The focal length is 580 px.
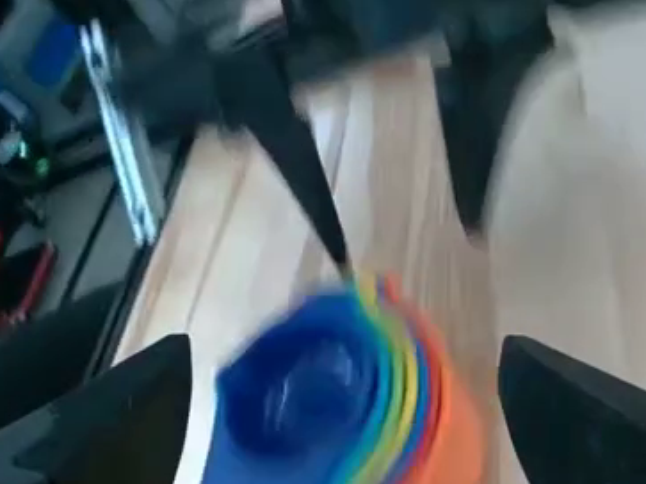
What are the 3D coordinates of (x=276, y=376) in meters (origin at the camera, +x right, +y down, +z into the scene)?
(-0.015, 0.044, 0.187)

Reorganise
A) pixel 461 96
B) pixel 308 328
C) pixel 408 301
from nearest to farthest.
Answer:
pixel 308 328, pixel 461 96, pixel 408 301

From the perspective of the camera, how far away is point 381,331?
0.580ft

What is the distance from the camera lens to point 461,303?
240mm

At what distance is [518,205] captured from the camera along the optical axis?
0.254 m

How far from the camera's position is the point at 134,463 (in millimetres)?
77

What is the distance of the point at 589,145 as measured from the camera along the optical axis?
253 millimetres

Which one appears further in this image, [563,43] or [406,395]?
[563,43]

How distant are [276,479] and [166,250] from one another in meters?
0.239

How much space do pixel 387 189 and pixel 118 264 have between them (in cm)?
20.4

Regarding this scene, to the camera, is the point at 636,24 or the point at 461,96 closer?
the point at 461,96

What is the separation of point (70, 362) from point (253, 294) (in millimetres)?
151

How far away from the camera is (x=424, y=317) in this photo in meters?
0.245

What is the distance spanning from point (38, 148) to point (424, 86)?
381 mm

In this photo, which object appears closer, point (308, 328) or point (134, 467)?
point (134, 467)

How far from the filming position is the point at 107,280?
393 millimetres

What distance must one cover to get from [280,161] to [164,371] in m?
0.131

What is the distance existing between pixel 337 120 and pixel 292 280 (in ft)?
0.385

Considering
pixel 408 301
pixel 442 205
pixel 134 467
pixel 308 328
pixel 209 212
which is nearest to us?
pixel 134 467

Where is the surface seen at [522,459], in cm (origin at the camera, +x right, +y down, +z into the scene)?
(3.4, 3.7, 9.9)

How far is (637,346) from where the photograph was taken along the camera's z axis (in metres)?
0.195

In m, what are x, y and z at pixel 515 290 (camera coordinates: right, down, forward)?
(0.076, 0.020, 0.231)

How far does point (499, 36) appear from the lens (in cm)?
19.9
